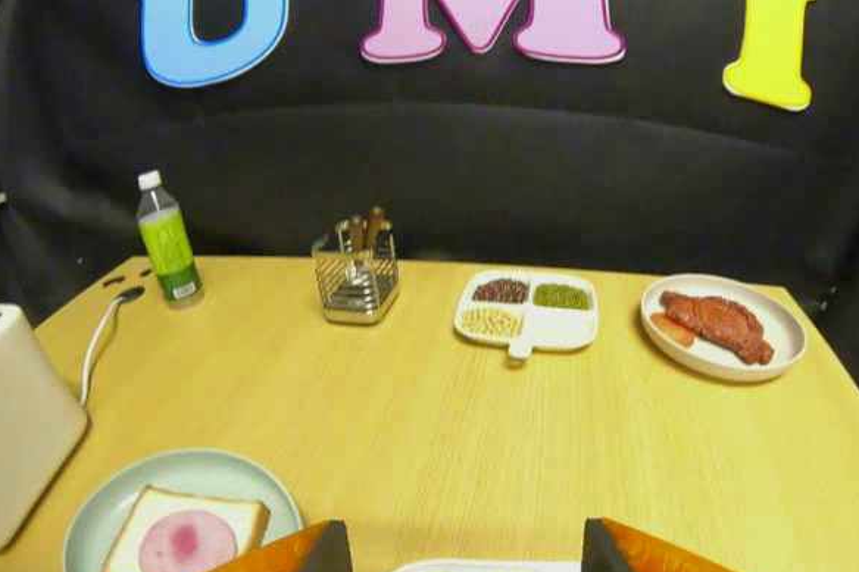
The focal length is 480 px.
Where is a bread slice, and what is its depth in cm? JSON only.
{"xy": [186, 531], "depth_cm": 26.8}
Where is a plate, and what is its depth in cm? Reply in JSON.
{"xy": [708, 358], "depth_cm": 43.0}
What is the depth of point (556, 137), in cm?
61.5
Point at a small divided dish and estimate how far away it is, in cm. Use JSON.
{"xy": [518, 325], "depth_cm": 51.5}
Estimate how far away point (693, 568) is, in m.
0.102
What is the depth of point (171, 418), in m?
0.407
